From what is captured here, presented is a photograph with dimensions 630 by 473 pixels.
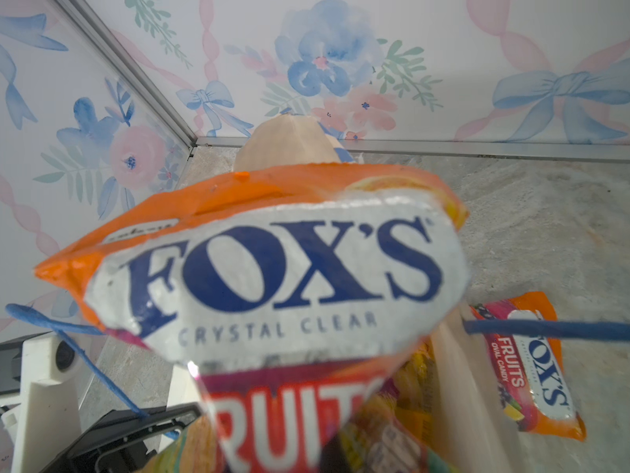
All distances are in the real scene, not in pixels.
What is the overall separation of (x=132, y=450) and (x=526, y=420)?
36.1 centimetres

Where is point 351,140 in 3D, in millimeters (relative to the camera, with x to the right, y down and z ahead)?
(66, -175, 529)

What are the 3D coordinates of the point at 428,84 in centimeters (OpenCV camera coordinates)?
(15.8, -20.3, 40.8)

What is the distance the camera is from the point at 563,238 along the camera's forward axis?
38.0cm

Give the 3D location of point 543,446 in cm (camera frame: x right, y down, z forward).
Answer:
(23.1, 20.2, 31.2)

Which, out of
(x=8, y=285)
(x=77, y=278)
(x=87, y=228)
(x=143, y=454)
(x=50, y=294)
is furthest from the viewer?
(x=87, y=228)

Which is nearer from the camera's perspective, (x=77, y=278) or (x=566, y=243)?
(x=77, y=278)

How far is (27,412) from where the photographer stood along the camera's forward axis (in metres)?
0.141

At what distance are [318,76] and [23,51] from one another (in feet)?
1.514

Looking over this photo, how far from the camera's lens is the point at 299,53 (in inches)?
15.93

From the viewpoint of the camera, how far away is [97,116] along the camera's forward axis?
456 mm

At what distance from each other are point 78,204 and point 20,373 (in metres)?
0.417

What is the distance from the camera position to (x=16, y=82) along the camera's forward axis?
0.341 m

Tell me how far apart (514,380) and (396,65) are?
1.263ft

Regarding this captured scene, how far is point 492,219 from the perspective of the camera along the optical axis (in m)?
0.406

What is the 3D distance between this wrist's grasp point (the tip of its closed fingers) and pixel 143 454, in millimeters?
171

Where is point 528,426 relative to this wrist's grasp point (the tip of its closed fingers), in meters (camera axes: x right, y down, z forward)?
(0.224, 0.126, 0.206)

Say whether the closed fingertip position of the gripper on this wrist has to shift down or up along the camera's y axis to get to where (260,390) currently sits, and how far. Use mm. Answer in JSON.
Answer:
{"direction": "up", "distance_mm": 24}

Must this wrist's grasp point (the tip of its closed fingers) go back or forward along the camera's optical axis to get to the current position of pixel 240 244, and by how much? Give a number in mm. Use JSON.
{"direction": "back", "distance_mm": 38}

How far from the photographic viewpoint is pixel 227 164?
56.9 centimetres

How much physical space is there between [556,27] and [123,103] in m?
0.677

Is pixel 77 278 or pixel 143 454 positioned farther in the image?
pixel 143 454

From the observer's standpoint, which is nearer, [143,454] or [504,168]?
[143,454]

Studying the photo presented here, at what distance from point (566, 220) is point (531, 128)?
0.445 ft

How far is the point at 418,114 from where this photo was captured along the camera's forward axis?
453 millimetres

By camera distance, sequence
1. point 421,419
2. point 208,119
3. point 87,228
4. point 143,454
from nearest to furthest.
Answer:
point 143,454, point 421,419, point 87,228, point 208,119

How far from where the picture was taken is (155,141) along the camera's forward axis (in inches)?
22.85
